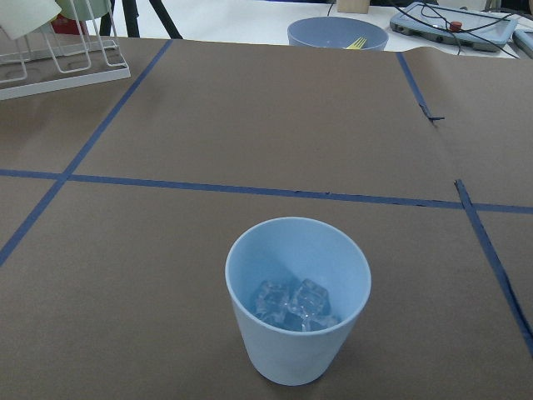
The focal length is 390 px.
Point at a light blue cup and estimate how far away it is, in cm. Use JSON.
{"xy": [284, 249], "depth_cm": 24.4}
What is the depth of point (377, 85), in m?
0.569
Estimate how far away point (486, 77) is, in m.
0.599
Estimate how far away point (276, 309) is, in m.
0.246
